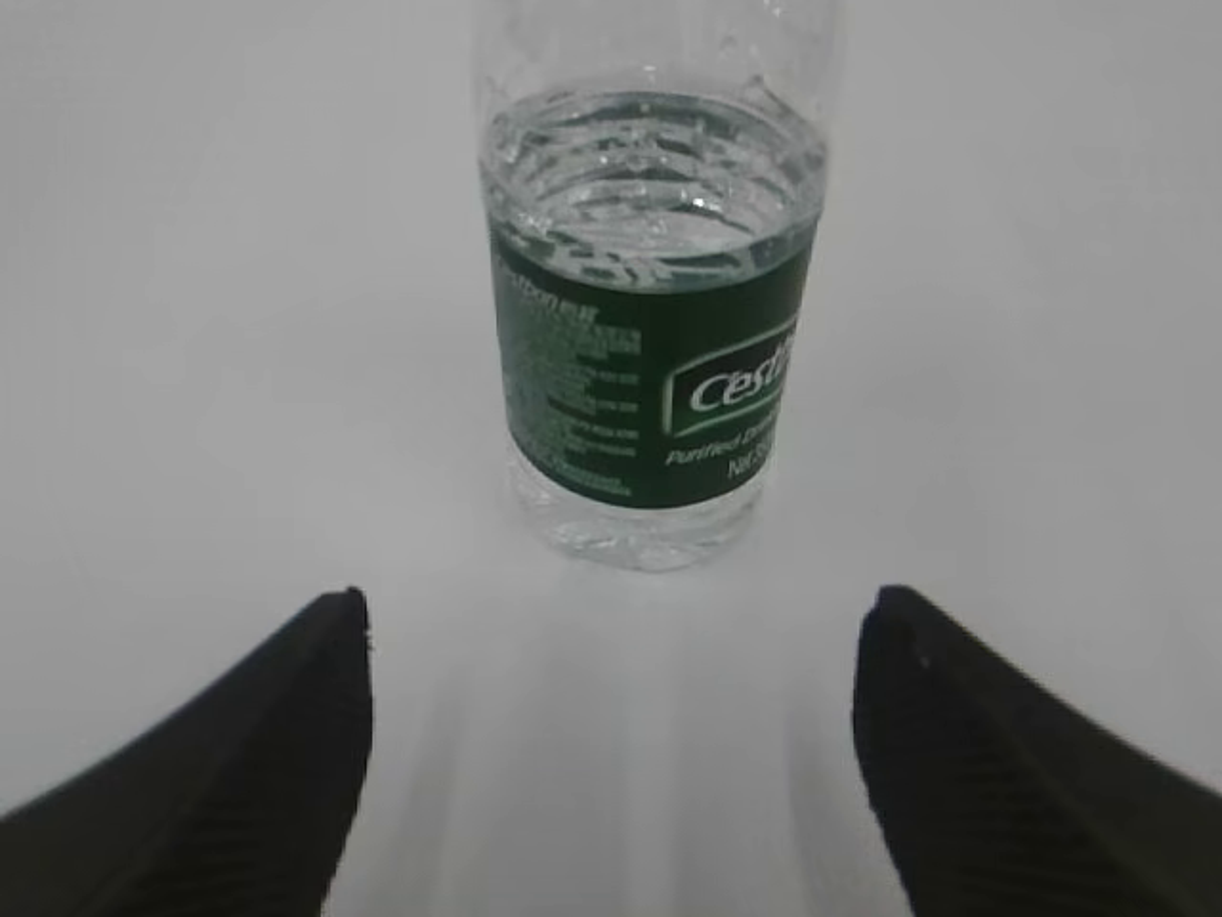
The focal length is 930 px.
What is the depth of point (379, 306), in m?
0.27
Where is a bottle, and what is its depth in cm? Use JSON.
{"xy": [655, 128], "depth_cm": 14.0}
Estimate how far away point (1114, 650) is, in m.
0.19
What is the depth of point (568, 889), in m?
0.16
